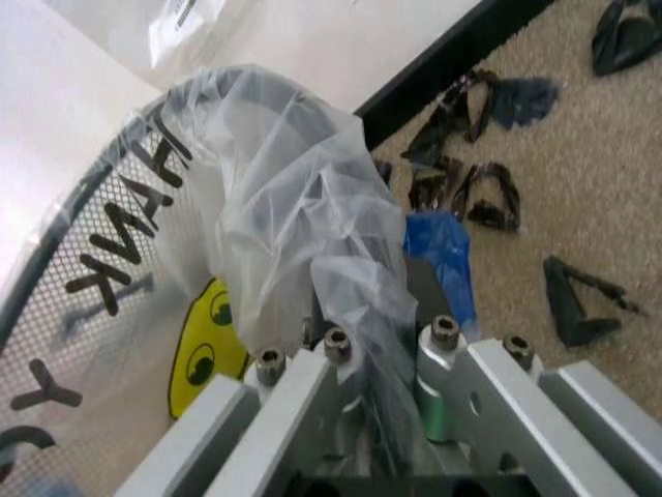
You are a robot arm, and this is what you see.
Query: Can you tell how far the spot at (323,31) is from the camera? I need it in cm.
Result: I'd estimate 33.8 cm.
Query: What distance is the spot at (577,83) from the camera at? I need it in cm.
Result: 31.0 cm from the camera.
Query: The spot at (65,146) nearer to the lens than the spot at (504,208)? Answer yes or no.
Result: no
Query: So how far away from us is the spot at (537,276) in this picture? I need it in cm.
Result: Approximately 28.7 cm.
Query: Estimate depth: the spot at (507,152). I need it in cm.
Result: Roughly 33.2 cm.
Query: Give me the range from the camera to the spot at (477,89). I need it in cm.
Result: Close to 36.5 cm.
